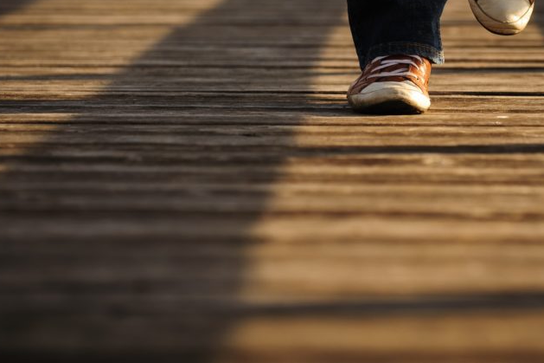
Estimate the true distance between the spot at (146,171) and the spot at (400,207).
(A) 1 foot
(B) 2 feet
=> A
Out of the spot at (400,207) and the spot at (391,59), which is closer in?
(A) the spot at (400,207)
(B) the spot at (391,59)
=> A
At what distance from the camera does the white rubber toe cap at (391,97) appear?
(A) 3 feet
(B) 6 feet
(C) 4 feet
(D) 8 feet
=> D
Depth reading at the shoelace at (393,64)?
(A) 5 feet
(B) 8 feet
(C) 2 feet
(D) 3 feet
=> B
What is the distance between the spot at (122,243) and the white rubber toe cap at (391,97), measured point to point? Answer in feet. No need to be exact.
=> 2 feet.
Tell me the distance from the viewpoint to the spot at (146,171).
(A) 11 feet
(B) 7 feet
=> B
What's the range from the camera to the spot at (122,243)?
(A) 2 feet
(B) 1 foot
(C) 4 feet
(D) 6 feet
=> D
